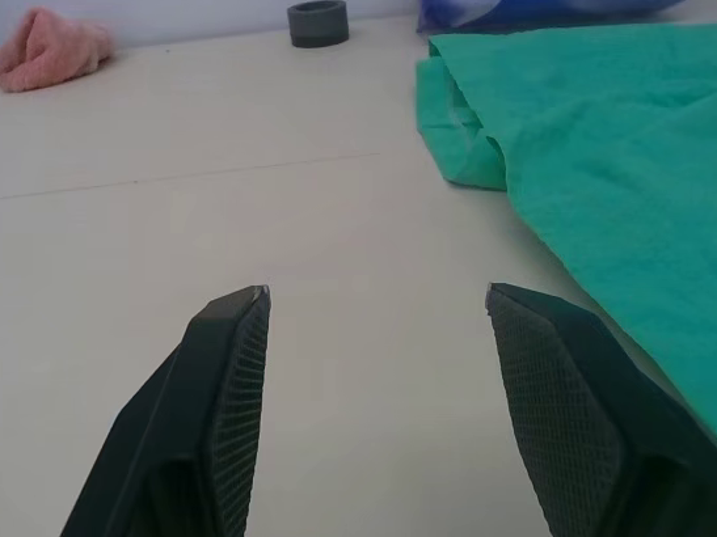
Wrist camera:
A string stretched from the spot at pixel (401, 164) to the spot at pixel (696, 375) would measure 7.4 inches.
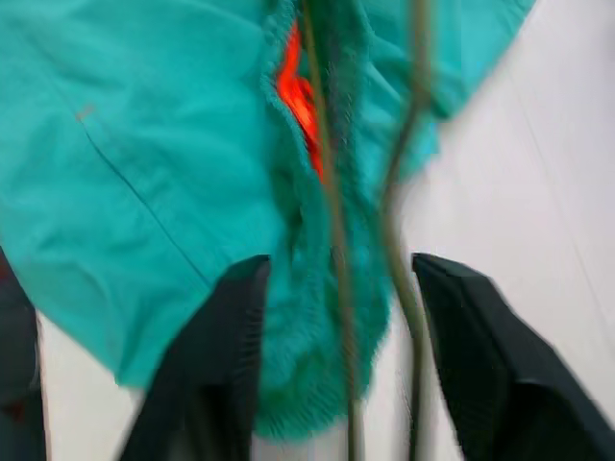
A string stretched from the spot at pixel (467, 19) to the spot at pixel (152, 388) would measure 13.2 inches.
